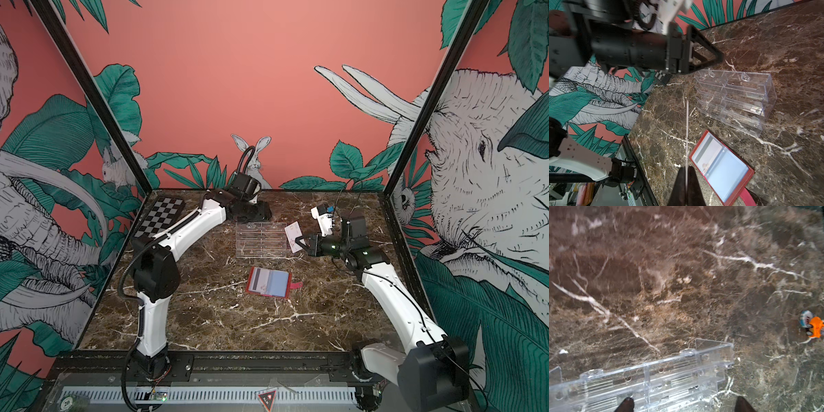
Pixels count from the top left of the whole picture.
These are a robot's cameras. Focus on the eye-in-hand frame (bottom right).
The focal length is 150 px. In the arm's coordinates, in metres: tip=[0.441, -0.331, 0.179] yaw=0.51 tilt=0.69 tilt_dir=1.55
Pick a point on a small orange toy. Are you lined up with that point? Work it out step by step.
Small orange toy: pixel (815, 325)
Spot straight below the gripper: (645, 364)
Gap right in the image ~ 0.385 m
Gap up in the image ~ 0.063 m
Image right, in the arm's axes = (cos(yaw), sin(yaw)) = (cos(0.51), sin(0.51)) = (0.873, 0.488)
Image up, in the arm's axes = (-sin(yaw), cos(yaw)) = (-0.488, 0.873)
Move = gap right * image right + gap up * image up = 0.385 * (0.873, 0.488) + 0.063 * (-0.488, 0.873) = (0.305, 0.243) m
Goal = tip + move = (0.441, -0.331) + (0.305, 0.243) = (0.746, -0.088) m
Distance to move = sqrt(0.305**2 + 0.243**2) = 0.390 m
Lined up (within 0.02 m)? 0.390 >= 0.02, so no
